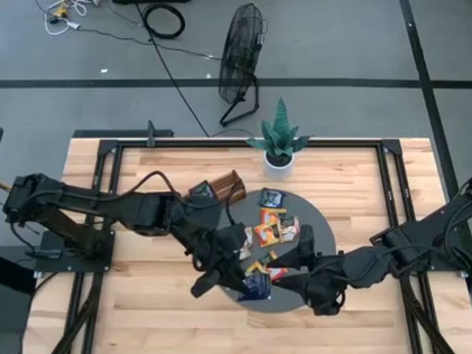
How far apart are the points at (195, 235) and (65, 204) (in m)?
0.24
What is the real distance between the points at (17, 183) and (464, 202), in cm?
82.7
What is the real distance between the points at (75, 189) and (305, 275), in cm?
46.4
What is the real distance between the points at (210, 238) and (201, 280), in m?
0.09
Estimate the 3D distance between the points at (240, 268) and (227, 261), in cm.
3.0
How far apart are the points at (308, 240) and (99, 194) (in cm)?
38.4
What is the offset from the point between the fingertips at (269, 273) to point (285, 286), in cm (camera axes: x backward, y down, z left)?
0.7, 2.2, -3.0
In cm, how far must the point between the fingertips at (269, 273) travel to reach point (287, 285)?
4.1
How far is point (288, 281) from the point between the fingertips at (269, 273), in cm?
4.1
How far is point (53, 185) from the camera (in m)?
0.64
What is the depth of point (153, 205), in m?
0.65
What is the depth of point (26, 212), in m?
0.65
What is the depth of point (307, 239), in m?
0.61
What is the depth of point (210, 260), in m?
0.67
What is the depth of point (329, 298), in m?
0.61
